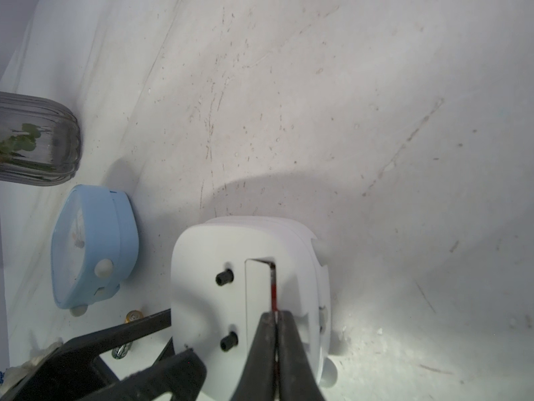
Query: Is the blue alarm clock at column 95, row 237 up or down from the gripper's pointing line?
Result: down
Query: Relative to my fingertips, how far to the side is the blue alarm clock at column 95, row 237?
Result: left 14.6 cm
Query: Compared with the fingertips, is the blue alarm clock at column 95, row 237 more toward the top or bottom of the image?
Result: top
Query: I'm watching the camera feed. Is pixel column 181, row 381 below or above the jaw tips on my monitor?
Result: below
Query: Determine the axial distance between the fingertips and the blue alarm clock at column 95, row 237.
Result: approximately 8.4 cm
